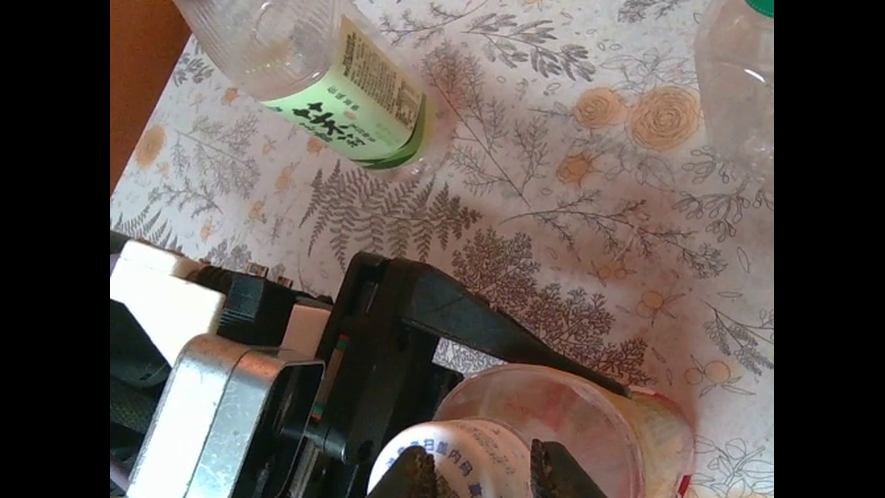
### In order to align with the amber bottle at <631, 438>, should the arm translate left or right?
right

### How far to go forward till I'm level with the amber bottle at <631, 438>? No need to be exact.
0.03 m

